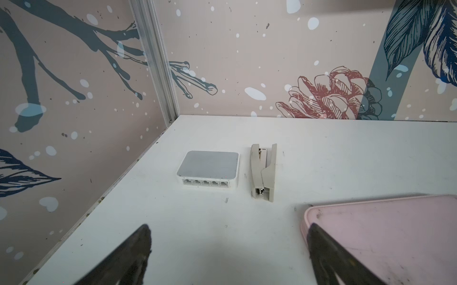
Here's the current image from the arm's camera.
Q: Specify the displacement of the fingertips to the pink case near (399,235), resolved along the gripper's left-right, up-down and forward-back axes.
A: Right: 17.5 centimeters, down: 6.6 centimeters and forward: 4.1 centimeters.
